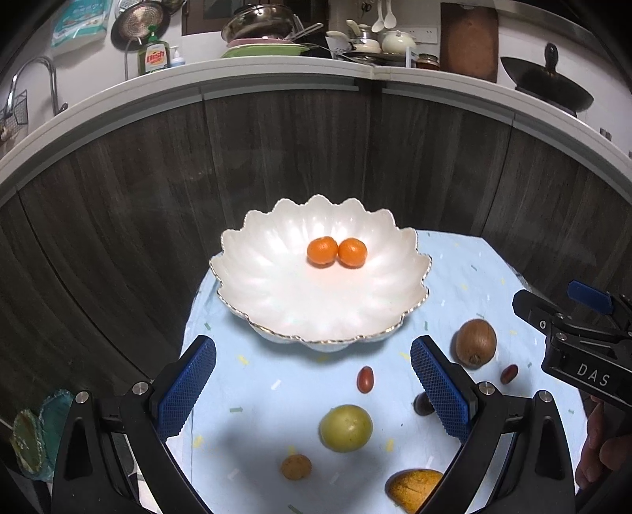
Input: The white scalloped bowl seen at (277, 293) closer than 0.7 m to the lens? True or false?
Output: True.
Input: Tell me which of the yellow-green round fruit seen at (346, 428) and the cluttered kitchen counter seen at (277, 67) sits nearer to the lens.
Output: The yellow-green round fruit.
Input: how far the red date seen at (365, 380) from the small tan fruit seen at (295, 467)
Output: 0.116 m.
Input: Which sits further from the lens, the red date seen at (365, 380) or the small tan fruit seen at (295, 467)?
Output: The red date.
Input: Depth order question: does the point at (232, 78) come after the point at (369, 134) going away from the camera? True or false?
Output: False.
